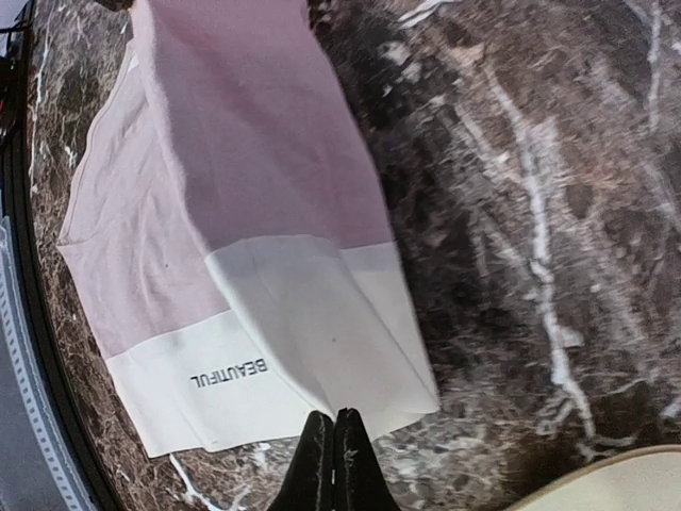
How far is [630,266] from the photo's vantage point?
123 mm

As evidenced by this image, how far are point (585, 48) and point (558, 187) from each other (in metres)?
0.077

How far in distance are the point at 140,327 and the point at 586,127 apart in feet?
0.878

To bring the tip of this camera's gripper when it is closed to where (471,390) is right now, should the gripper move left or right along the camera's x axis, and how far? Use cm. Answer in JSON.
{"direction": "right", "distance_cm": 6.2}

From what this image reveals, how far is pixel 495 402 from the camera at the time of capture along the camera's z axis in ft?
0.464

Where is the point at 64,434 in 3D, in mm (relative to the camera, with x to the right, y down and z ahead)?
(-247, 166, 248)

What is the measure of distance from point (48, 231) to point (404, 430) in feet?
1.044

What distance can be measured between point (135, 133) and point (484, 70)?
0.218 metres

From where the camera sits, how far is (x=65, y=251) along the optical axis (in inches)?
9.48

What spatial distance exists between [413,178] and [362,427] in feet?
0.357

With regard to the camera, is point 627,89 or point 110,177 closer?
point 627,89

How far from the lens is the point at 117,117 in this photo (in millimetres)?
225

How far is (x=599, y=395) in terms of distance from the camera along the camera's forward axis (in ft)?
0.410

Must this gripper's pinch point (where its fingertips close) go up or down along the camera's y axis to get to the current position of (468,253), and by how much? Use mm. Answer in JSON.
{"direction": "up", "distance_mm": 53}

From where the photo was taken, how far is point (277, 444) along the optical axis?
0.576 feet

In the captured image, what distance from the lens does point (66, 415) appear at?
0.809 feet

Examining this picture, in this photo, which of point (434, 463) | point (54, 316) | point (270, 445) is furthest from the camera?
point (54, 316)

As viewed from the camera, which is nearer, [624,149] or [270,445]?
[624,149]

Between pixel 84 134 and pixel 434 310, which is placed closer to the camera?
pixel 434 310

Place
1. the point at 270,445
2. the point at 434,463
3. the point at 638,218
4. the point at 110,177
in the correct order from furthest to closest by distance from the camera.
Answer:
the point at 110,177 > the point at 270,445 > the point at 434,463 > the point at 638,218

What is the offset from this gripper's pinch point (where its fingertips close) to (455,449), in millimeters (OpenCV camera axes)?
(58, 38, 52)

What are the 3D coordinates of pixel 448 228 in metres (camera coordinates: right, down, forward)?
(0.051, -0.012, 0.151)

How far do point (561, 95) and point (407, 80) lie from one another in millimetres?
75

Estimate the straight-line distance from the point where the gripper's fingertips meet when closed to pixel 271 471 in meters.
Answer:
0.112

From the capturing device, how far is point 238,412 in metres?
0.182

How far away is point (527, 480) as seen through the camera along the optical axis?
0.437 ft

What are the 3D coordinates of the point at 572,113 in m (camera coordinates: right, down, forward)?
(0.110, -0.065, 0.132)
